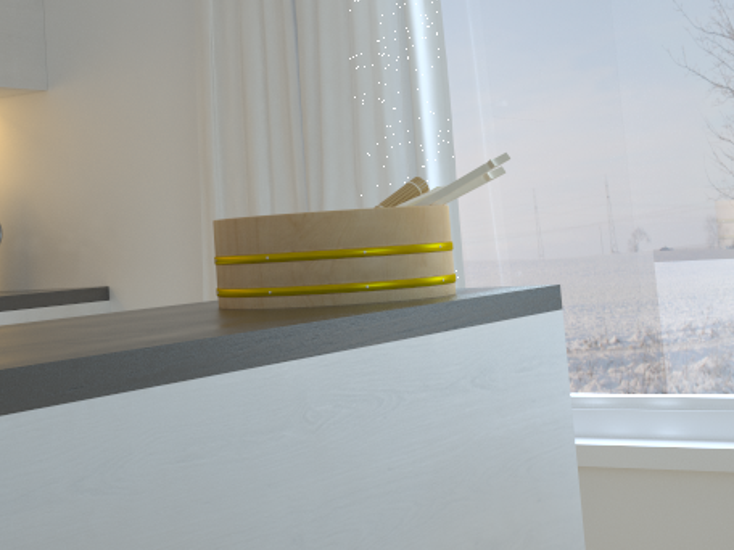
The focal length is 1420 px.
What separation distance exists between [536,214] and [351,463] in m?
1.91

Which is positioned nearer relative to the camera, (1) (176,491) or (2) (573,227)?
(1) (176,491)

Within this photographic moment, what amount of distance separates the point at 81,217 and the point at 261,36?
0.85 m

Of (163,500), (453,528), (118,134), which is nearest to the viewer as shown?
(163,500)

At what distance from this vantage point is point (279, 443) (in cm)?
164

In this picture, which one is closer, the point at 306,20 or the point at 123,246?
the point at 306,20

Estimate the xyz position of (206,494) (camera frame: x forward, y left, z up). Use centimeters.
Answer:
(152, 17, -23)

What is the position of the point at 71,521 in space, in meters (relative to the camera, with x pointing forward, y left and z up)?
(1.33, 0.27, -0.23)

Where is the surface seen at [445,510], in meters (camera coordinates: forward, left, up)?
(1.98, -0.10, -0.31)

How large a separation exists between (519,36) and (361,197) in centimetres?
56

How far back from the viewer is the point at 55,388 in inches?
52.0

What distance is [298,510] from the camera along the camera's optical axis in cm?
167

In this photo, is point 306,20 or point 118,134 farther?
point 118,134

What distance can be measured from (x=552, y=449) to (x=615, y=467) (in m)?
1.13

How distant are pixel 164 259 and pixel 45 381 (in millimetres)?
2762

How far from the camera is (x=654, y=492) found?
3.40 m

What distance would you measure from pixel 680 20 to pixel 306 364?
2.00 meters

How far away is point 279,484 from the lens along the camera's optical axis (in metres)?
1.64

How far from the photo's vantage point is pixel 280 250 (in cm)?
212

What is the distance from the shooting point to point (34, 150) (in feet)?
14.0

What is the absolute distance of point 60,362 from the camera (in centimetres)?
133

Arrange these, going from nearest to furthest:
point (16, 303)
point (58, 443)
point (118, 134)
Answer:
point (58, 443)
point (16, 303)
point (118, 134)

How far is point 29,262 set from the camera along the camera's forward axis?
4.31 meters
